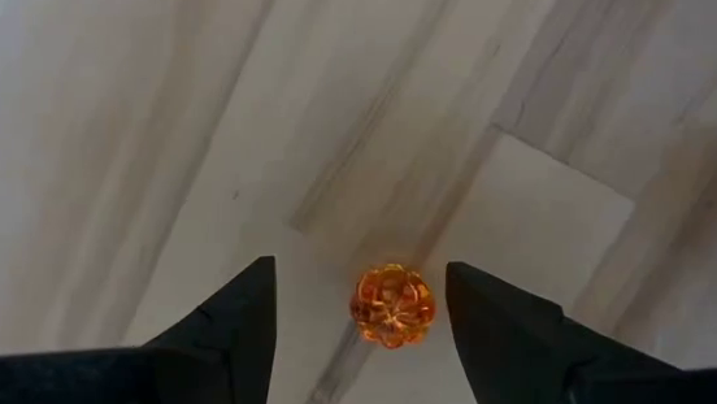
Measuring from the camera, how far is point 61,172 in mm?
121

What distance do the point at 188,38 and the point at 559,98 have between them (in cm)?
10.1

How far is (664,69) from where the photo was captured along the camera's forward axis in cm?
11.0

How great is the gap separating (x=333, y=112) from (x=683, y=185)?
9.5cm

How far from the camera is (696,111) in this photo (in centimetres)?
11.1

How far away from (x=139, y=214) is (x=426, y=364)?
95 millimetres

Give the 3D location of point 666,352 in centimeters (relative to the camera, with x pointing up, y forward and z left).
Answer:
(-4.2, 11.8, -8.6)

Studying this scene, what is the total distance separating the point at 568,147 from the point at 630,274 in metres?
0.039

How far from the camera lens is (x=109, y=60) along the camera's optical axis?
4.59 inches

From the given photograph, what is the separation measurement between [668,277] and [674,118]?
4.3 cm

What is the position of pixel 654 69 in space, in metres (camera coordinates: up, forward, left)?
(0.034, 0.110, -0.076)

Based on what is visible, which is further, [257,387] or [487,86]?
[487,86]

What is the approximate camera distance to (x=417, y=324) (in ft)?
0.380

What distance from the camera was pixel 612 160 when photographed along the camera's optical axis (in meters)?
0.113

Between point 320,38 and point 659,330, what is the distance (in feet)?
0.405

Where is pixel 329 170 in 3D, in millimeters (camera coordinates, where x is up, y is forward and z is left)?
(9, 117, 8)

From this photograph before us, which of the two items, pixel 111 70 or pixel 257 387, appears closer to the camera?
pixel 257 387

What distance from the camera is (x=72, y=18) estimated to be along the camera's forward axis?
0.380 ft

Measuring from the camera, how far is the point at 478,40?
111 mm

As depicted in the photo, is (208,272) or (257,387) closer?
(257,387)

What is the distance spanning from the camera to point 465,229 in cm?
11.7
